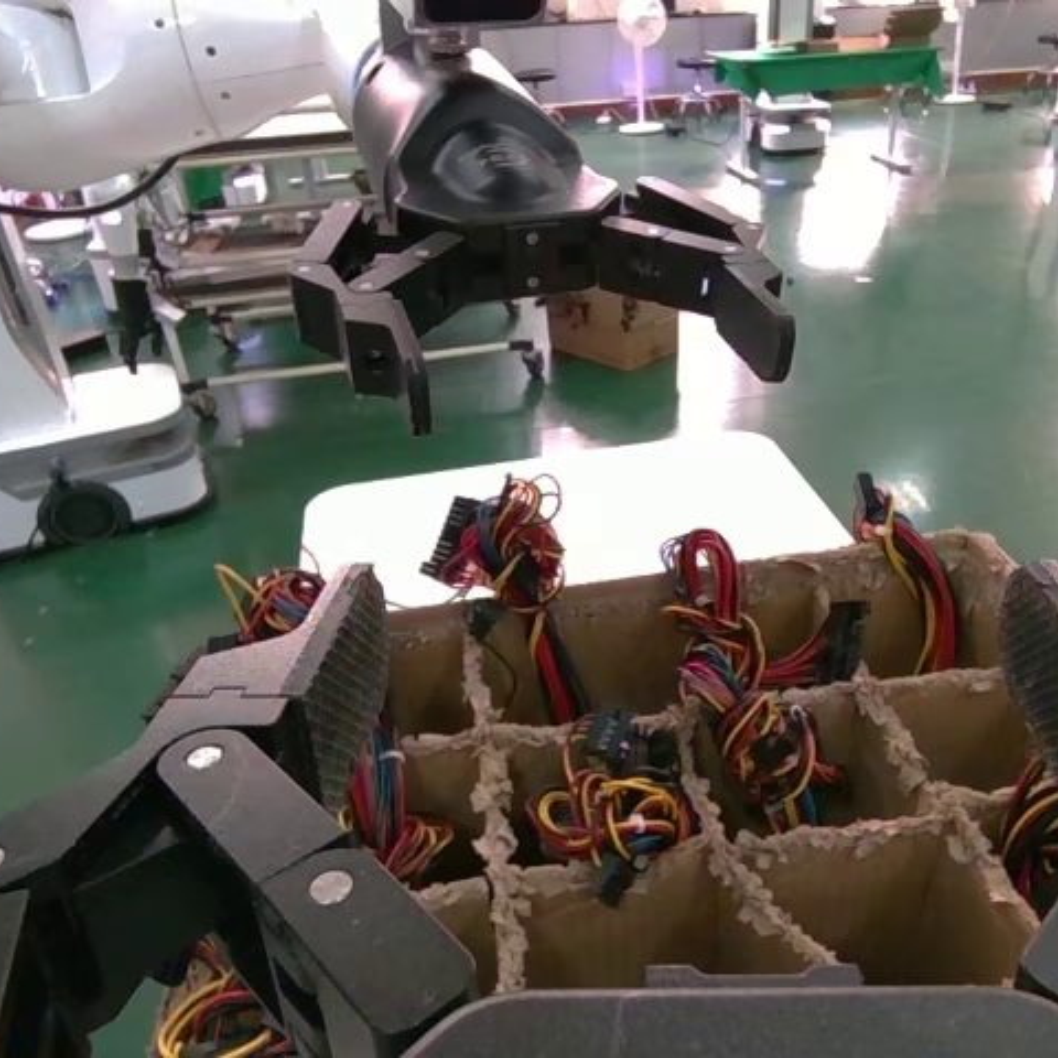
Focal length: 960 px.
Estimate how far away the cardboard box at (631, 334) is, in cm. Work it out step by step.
Physical span ~ 44.2 cm
Endpoints: (550, 316), (677, 345)
Span in pixels = sqrt((677 - 550)**2 + (345 - 316)**2) = 130 px
Distance = focal length * physical span / span in pixels = 960 * 44.2 / 130 = 326.4 cm
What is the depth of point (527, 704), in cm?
52.1
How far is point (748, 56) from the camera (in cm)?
529.6
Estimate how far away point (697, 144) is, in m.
6.28
